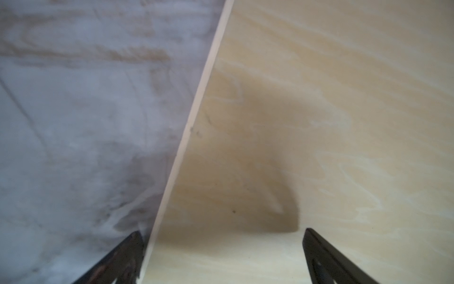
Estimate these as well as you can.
[request] to reach the marble near (73, 123) do the jaws go right?
[reply] No
[request] to reach the board near (319, 98) do the jaws go right?
[reply] Yes
[request] How far must I push the gripper forward so the fingertips line up with the board near (319, 98) in inches? Write numbers in words.
[reply] One inch
